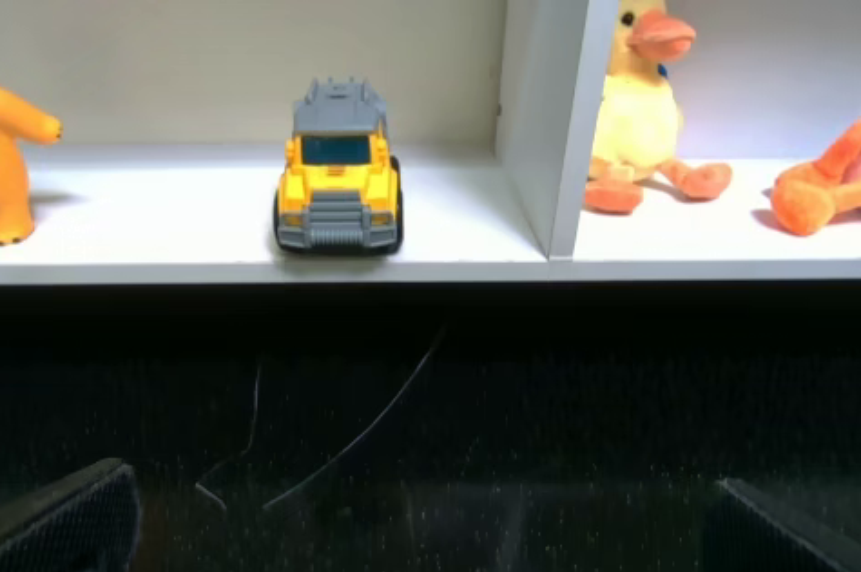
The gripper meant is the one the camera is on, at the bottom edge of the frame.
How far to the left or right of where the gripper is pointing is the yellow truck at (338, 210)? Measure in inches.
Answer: Left: 1.4 inches.
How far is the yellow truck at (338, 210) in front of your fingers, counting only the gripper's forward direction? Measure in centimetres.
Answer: Approx. 19.0 centimetres.
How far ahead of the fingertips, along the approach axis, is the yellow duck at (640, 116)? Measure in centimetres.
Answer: Approx. 29.4 centimetres.
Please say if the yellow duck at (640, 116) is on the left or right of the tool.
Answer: Right.
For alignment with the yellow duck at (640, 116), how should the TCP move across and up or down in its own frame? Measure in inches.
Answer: Right: 5.0 inches; up: 1.3 inches.
